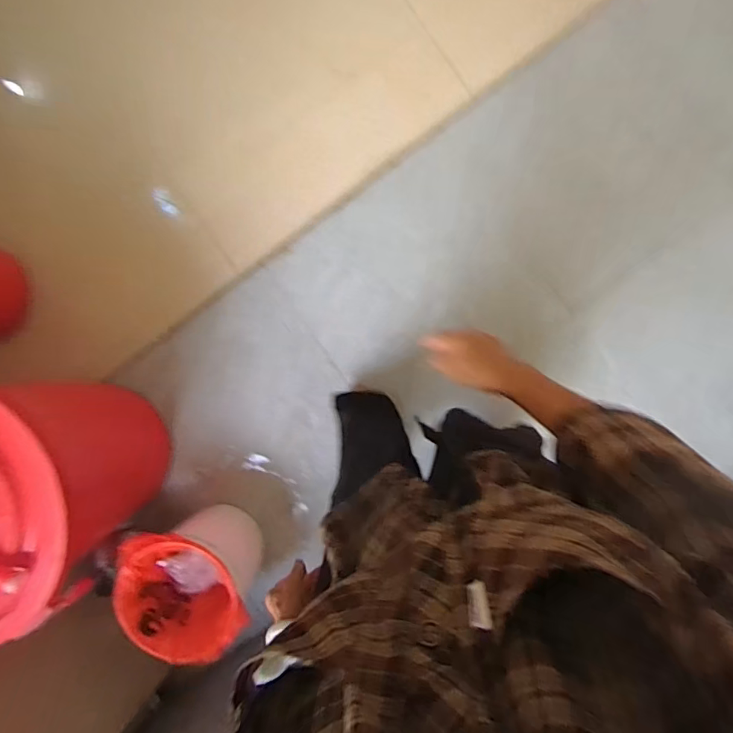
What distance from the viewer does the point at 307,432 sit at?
1.346m

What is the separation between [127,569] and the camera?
3.587ft

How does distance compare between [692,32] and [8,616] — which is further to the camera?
[692,32]

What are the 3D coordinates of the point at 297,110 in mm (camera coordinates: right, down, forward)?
(-193, -717, 1353)

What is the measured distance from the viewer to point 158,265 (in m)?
1.373

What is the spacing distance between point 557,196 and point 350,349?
0.658m

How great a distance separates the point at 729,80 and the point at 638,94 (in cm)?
25.3

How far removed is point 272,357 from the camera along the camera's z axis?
1.338 m

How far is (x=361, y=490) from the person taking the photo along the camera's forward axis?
0.542 meters

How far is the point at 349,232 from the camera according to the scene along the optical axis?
50.80 inches

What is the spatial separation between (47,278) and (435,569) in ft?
4.325

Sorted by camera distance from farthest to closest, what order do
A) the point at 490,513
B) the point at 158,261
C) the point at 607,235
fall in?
1. the point at 158,261
2. the point at 607,235
3. the point at 490,513

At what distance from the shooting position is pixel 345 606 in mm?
305

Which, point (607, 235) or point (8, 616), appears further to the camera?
point (607, 235)

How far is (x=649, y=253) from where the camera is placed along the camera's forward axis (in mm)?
1191

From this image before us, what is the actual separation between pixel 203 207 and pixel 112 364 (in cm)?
51.4

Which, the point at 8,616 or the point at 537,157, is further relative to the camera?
the point at 537,157

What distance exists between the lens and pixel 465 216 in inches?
48.45

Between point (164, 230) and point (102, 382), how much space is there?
1.505 ft

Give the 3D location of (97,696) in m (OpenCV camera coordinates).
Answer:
(-0.800, 0.981, 1.434)

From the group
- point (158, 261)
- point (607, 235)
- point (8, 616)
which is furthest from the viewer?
point (158, 261)

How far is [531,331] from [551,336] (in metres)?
0.060

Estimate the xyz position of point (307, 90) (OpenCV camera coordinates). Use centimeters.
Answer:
(-16.5, -77.4, 135.5)
